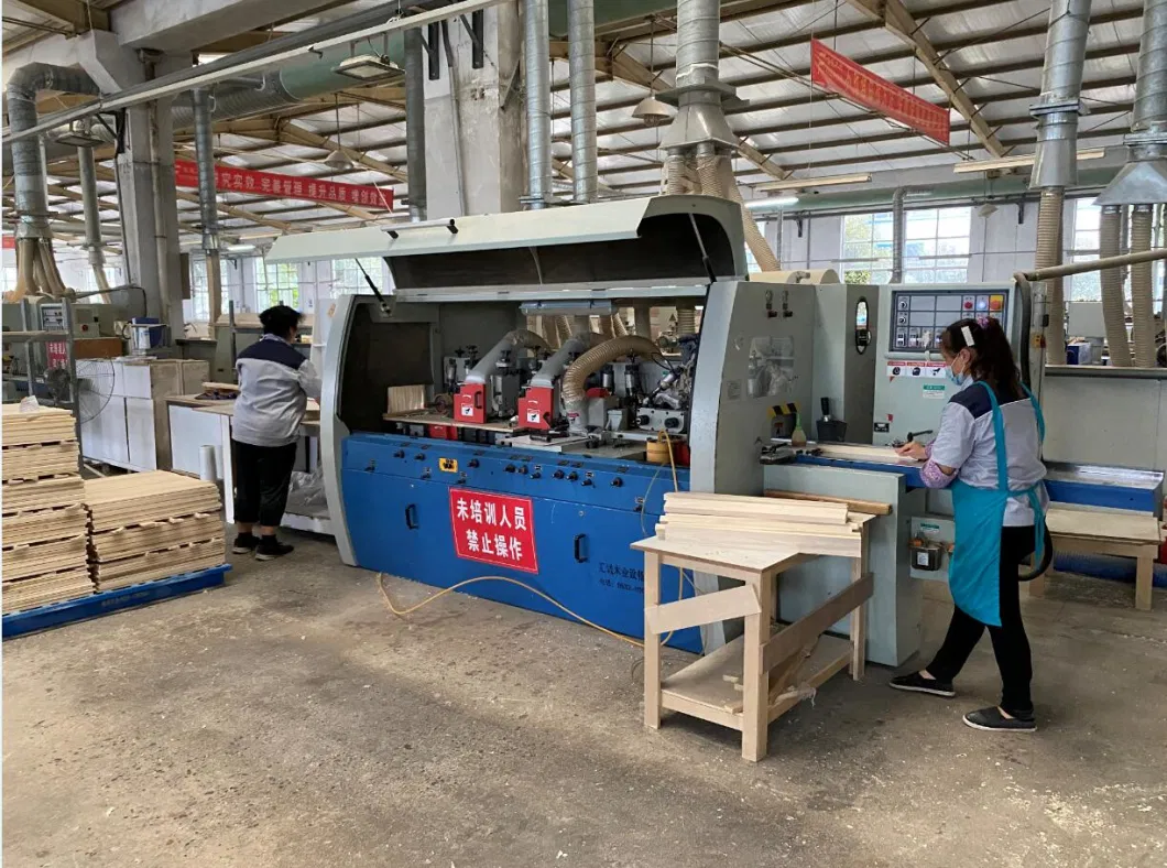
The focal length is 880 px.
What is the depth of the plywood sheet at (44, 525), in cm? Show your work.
Opposite edges: (2, 531), (86, 519)
Real size ≈ 34.6 cm
Apparent size = √((86 − 2)² + (531 − 519)²) = 85 px
Depth = focal length × real size / apparent size = 880 × 34.6 / 85 = 358.2 cm
